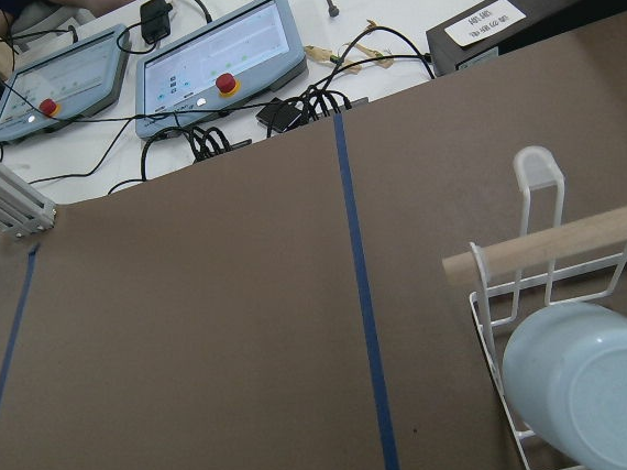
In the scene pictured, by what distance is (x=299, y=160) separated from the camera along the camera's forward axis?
1.793 feet

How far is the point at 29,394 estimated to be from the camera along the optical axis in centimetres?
51.0

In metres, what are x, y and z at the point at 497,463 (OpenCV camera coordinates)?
(0.121, 0.151, 0.331)

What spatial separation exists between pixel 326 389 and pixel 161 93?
0.63m

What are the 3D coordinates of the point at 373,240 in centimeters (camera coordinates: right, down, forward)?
(5.4, 0.5, 45.9)

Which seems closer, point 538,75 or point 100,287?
point 538,75

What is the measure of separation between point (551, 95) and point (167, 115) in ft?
1.84

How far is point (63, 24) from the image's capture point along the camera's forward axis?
1.45m

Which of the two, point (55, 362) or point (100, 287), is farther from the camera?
point (100, 287)

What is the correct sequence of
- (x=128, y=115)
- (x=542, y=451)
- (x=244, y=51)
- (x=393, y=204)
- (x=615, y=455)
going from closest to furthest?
(x=615, y=455)
(x=542, y=451)
(x=393, y=204)
(x=244, y=51)
(x=128, y=115)

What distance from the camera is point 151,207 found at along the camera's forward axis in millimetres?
592

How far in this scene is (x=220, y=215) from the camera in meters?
0.55

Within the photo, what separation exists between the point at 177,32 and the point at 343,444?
876mm

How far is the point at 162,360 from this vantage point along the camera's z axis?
0.47 m

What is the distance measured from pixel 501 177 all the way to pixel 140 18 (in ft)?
2.98

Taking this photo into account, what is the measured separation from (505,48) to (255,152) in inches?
12.25

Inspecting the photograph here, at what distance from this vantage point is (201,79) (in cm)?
82.7

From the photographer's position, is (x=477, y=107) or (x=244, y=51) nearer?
(x=477, y=107)

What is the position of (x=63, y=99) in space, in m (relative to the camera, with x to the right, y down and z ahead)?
(-0.474, -0.256, 0.969)

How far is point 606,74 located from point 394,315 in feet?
0.97

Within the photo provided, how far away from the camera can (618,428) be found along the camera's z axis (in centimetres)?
18.3

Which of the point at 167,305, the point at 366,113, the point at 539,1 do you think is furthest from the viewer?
the point at 539,1

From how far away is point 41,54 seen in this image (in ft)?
3.79
